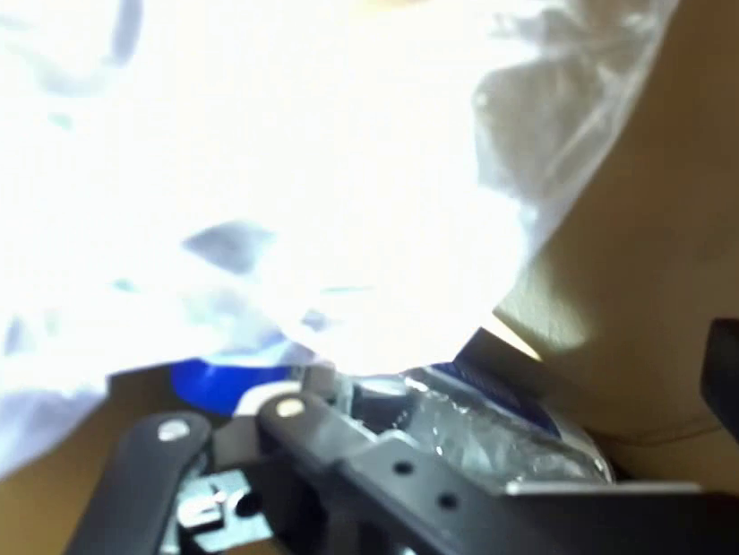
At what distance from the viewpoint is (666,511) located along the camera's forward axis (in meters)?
0.09

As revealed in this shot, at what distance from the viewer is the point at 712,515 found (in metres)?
0.09

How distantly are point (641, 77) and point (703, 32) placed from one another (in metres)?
0.01

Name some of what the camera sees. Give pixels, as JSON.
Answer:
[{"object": "bottle", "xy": [478, 429]}]

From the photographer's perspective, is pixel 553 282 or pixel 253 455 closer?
pixel 253 455

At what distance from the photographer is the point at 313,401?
0.384ft

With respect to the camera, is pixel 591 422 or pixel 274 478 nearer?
pixel 274 478

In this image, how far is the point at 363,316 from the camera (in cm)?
15.9

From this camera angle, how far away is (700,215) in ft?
0.54

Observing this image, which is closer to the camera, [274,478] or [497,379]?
[274,478]

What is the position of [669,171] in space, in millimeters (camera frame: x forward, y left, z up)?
(154, -72, 25)

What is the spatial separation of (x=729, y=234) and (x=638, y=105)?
0.180 feet

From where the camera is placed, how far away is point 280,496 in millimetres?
116

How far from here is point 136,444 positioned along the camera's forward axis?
0.345 feet

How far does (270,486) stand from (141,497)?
27 millimetres

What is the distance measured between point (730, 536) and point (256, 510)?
75 mm

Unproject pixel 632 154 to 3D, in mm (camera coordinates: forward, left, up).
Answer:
(151, -62, 29)

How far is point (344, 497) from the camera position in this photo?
93 millimetres
